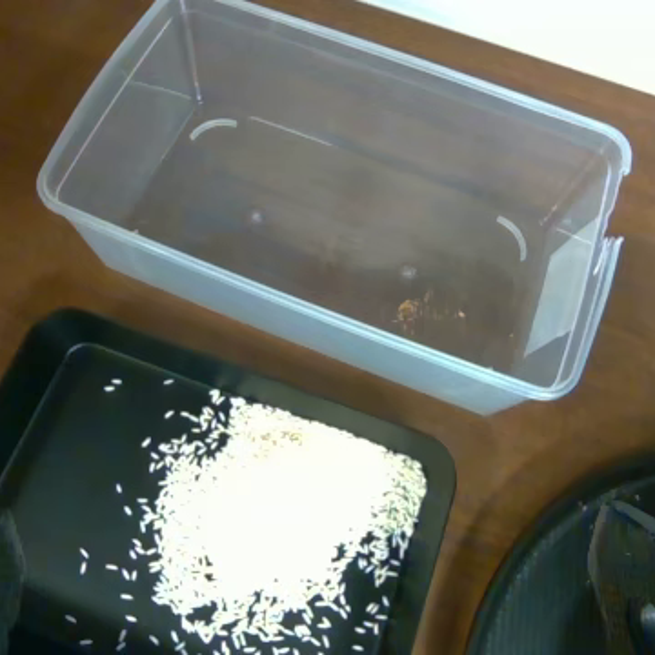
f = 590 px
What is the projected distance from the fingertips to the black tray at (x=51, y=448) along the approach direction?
Around 229 millimetres to go.
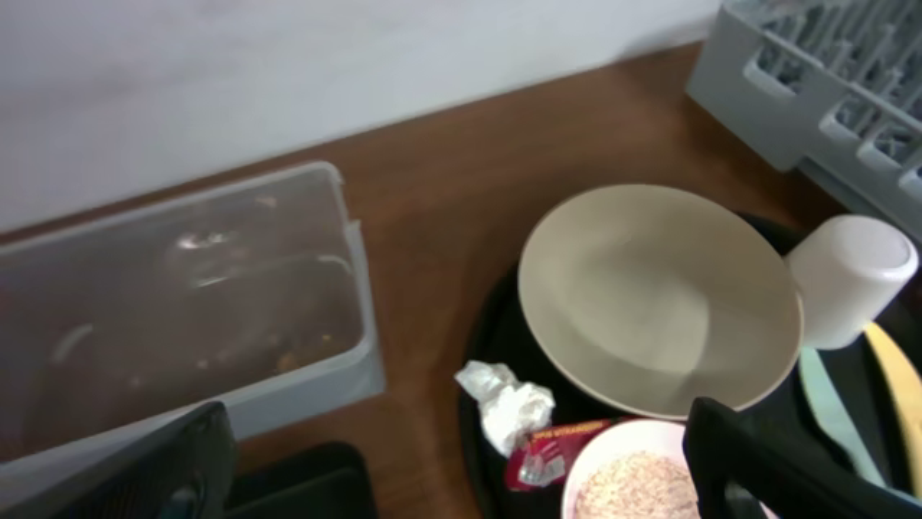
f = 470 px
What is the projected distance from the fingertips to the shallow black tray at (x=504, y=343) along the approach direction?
Around 244 millimetres to go.
